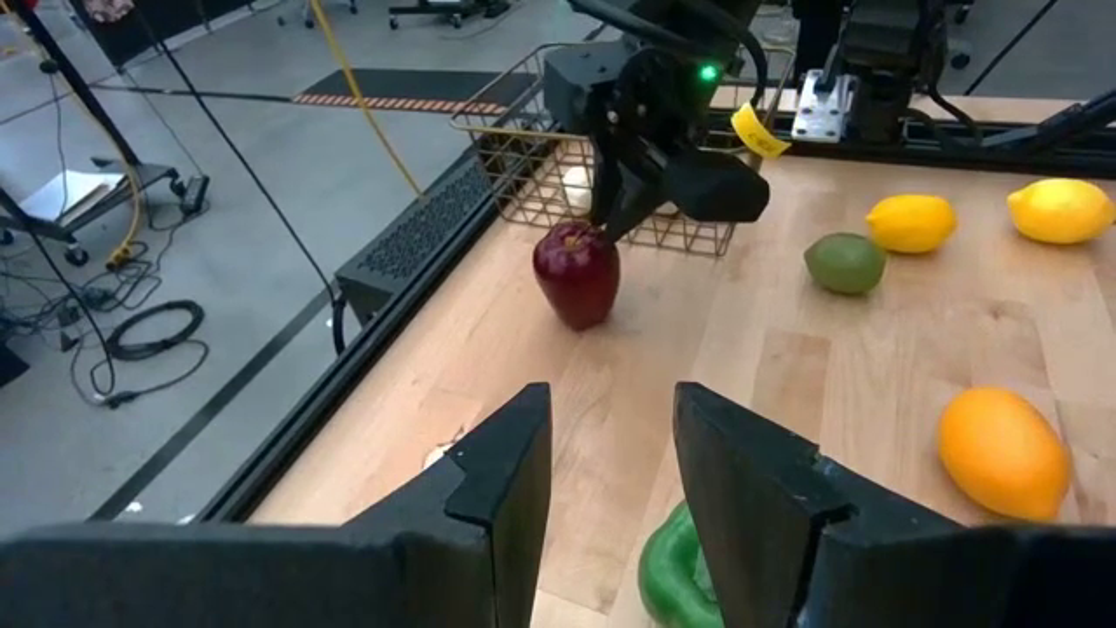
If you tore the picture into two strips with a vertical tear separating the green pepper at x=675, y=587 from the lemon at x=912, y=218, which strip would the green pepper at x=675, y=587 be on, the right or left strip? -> Left.
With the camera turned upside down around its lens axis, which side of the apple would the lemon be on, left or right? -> Left.
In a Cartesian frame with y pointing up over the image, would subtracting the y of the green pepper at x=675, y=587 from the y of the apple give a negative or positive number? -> Positive.
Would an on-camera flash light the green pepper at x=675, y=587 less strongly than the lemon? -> No.
